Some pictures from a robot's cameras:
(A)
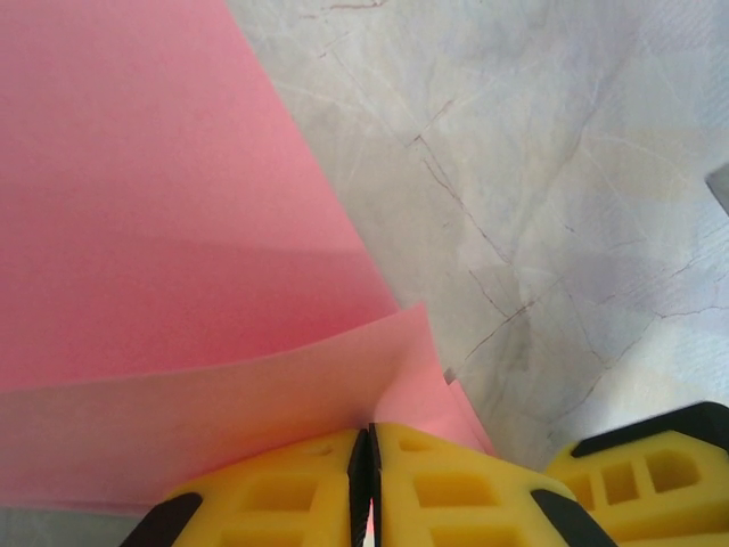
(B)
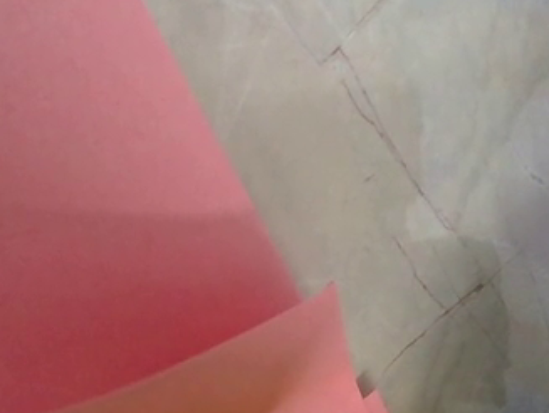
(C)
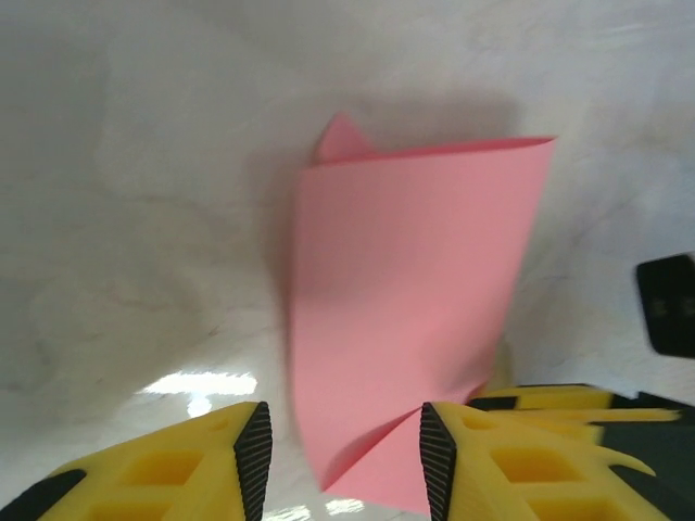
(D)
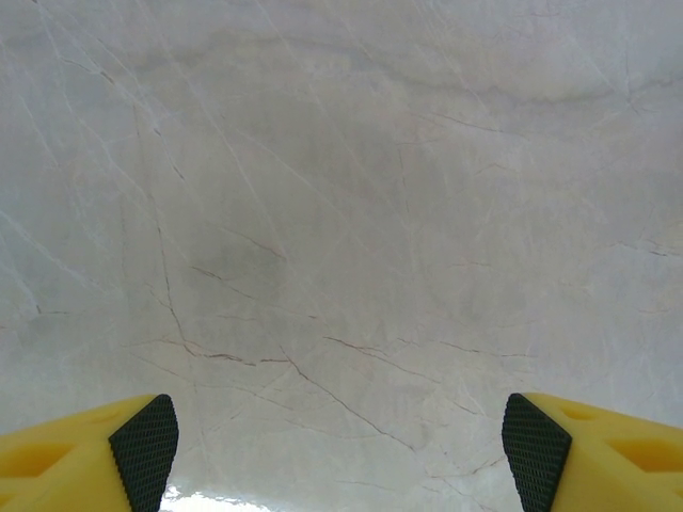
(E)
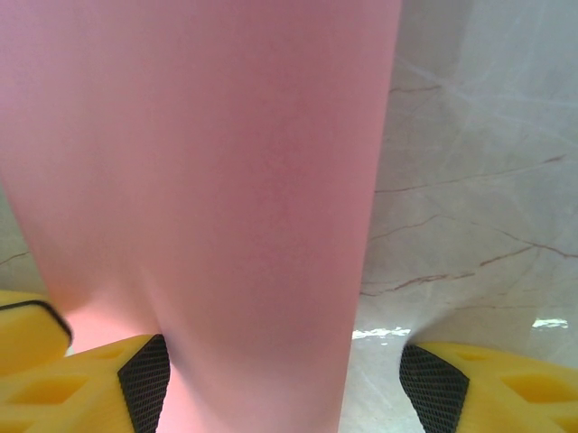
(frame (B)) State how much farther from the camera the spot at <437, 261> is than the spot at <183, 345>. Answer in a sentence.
Along the optical axis, the spot at <437, 261> is offset behind the spot at <183, 345> by 3 centimetres.

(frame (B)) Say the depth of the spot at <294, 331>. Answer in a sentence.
In camera coordinates, the spot at <294, 331> has a depth of 9 centimetres.

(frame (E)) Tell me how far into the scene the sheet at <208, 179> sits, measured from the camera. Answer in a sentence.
The sheet at <208, 179> lies at roughly 7 centimetres from the camera.

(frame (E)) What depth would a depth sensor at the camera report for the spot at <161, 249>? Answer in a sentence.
Measured from the camera, the spot at <161, 249> is 8 centimetres away.

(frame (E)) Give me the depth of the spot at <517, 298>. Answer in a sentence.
From where the picture was taken, the spot at <517, 298> is about 7 centimetres away.

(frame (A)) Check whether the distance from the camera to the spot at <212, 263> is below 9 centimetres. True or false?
True

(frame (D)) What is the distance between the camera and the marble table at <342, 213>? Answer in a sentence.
The camera's distance to the marble table at <342, 213> comes out to 16 centimetres.

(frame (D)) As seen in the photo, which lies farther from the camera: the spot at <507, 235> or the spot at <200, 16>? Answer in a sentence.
Comparing the spot at <200, 16> and the spot at <507, 235>, the more distant object is the spot at <507, 235>.

